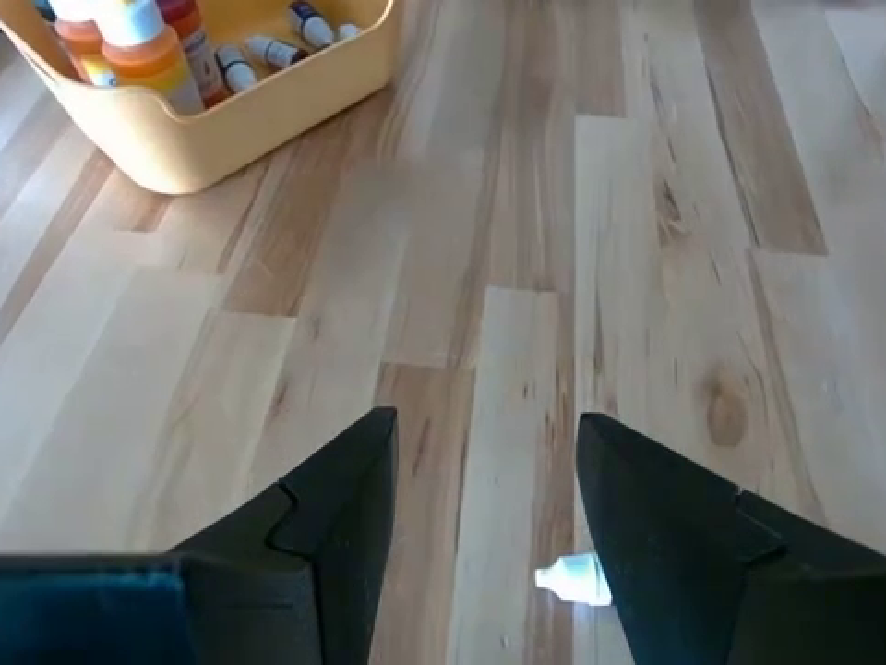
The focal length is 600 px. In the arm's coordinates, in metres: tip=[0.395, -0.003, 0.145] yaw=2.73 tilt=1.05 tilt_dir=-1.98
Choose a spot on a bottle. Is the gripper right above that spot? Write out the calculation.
Bottle: pixel (143, 48)
Spot straight below the gripper: (473, 630)
Error right in the picture ≈ -0.149 m
Error up in the picture ≈ 0.218 m
Picture right, in the arm's axes = (cos(yaw), sin(yaw)) = (cos(2.73), sin(2.73)) = (-0.916, 0.400)
Picture up, in the arm's axes = (-sin(yaw), cos(yaw)) = (-0.400, -0.916)
Move = error right · picture right + error up · picture up = -0.149 · (-0.916, 0.400) + 0.218 · (-0.400, -0.916) = (0.049, -0.259) m
Goal = tip + move = (0.395, -0.003) + (0.049, -0.259) = (0.444, -0.262) m
Distance to move = √(0.049² + (-0.259)²) = 0.264 m
Lined up (within 0.02 m)? 0.264 ≥ 0.02, so no
